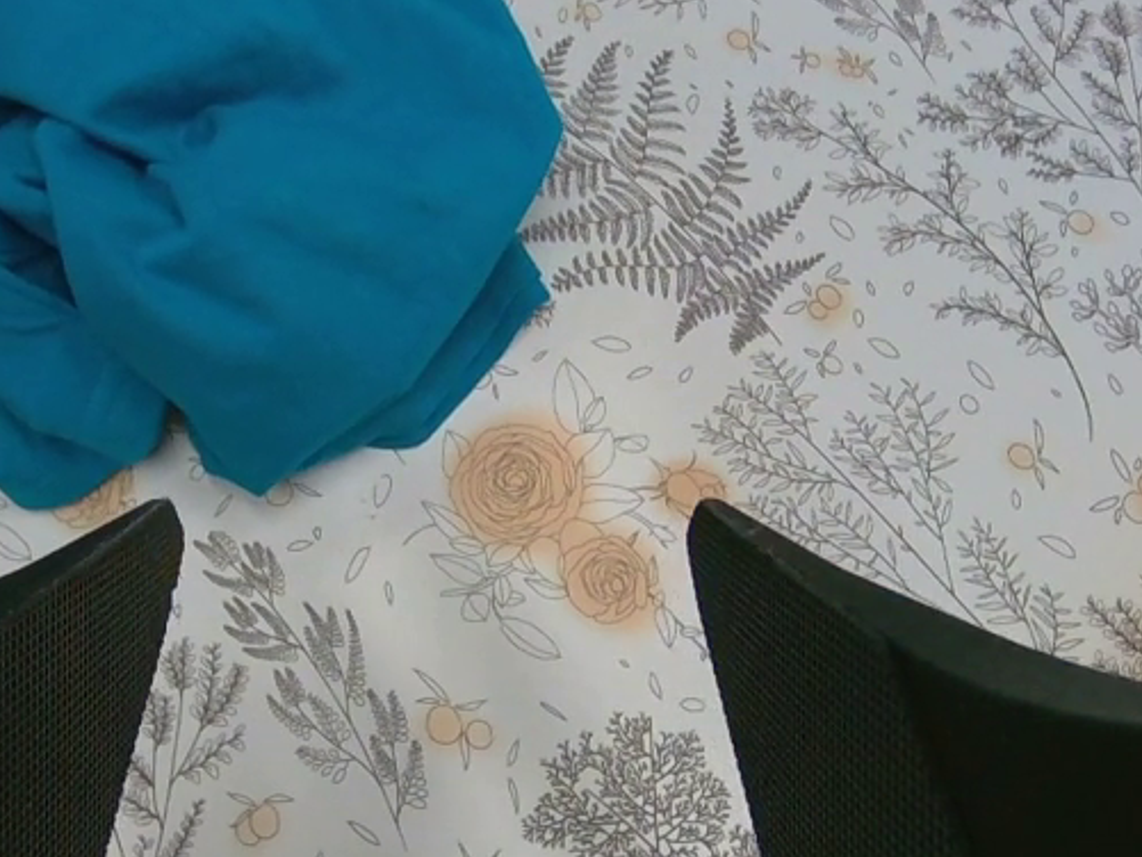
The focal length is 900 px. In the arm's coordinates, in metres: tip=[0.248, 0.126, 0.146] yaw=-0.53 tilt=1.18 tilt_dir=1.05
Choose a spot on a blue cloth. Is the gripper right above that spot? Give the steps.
Blue cloth: pixel (199, 147)
Going straight down, the gripper lands at: (454, 602)
Gap right in the picture: about -0.064 m
Gap up in the picture: about 0.110 m
Picture right, in the arm's axes = (cos(yaw), sin(yaw)) = (cos(-0.53), sin(-0.53)) = (0.863, -0.506)
Picture up, in the arm's axes = (-sin(yaw), cos(yaw)) = (0.506, 0.863)
Move = gap right * picture right + gap up * picture up = -0.064 * (0.863, -0.506) + 0.110 * (0.506, 0.863) = (0.000, 0.127) m
Target = tip + move = (0.248, 0.126) + (0.000, 0.127) = (0.248, 0.253) m
Distance to move = sqrt(0.000^2 + 0.127^2) = 0.127 m
Lined up (within 0.02 m)? 0.127 >= 0.02, so no
